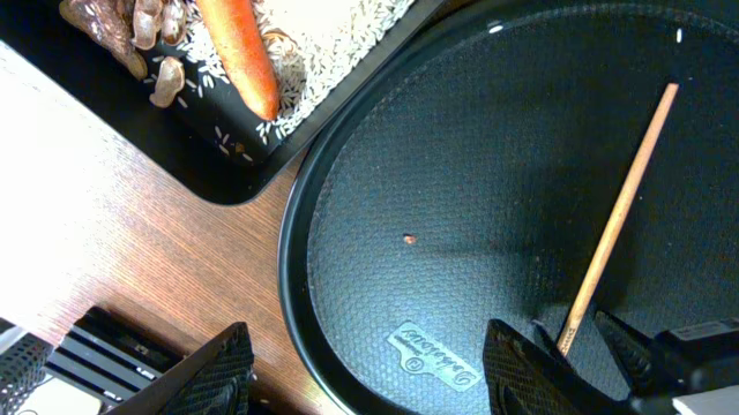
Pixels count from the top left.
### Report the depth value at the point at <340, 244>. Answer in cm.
about 25.0 cm

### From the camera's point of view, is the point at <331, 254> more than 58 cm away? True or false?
false

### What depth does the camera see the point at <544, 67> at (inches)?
about 8.0 in

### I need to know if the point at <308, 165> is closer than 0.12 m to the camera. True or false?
false

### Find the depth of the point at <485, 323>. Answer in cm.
about 27.5 cm

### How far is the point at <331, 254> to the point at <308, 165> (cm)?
about 6.8 cm

